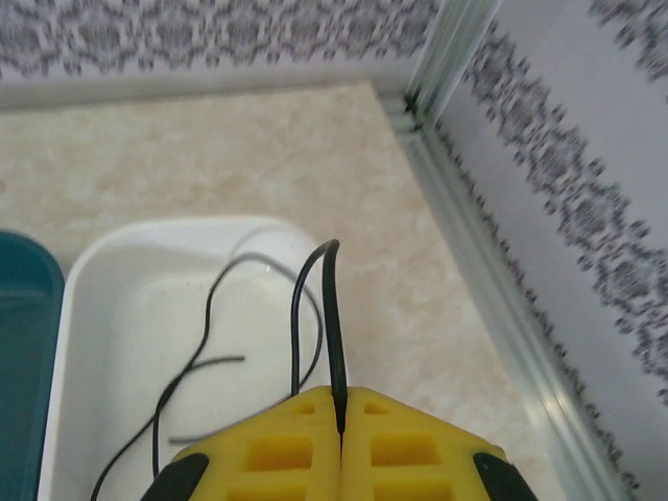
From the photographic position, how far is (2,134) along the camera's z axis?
1.174ft

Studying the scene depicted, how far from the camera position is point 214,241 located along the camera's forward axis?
11.81 inches

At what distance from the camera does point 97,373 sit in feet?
0.866

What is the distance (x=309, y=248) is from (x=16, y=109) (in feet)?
1.025

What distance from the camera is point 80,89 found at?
374mm

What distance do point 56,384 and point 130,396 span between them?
0.218 ft

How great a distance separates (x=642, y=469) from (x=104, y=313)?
44.2cm

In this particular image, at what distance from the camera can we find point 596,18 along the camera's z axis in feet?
1.000

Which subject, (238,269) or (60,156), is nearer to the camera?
(238,269)

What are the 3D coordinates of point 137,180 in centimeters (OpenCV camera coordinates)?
(-17.4, -6.6, 36.2)

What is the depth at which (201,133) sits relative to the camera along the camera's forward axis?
39.9 cm

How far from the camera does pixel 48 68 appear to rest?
1.146 feet

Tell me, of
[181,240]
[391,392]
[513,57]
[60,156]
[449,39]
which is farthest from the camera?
[449,39]

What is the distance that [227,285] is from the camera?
1.079 ft

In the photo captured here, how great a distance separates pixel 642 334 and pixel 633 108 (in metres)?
0.172

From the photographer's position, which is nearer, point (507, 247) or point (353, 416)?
point (353, 416)

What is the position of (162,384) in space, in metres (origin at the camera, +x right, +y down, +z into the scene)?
(-0.121, 0.091, 0.287)
